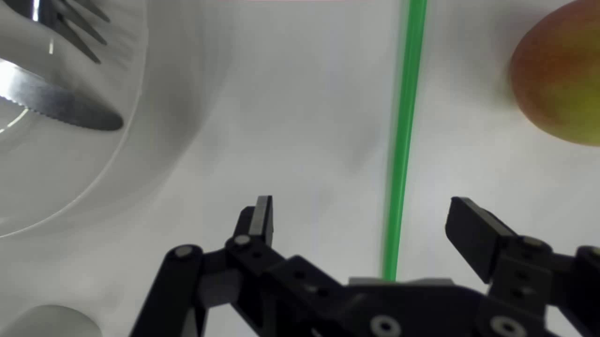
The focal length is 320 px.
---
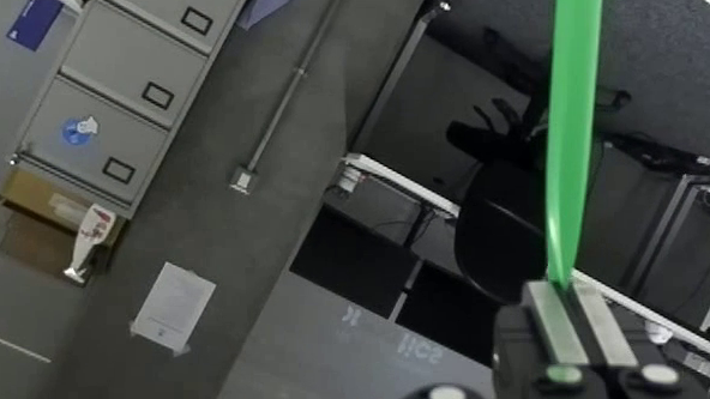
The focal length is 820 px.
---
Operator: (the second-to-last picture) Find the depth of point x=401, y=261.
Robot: Roughly 22.1 cm
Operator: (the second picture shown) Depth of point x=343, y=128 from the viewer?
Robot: Roughly 324.6 cm
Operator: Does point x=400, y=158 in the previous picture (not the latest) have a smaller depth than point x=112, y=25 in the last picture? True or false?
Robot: True
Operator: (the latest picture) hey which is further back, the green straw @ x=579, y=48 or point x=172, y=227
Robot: Point x=172, y=227
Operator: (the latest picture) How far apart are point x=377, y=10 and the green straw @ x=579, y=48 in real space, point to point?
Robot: Roughly 317.6 cm
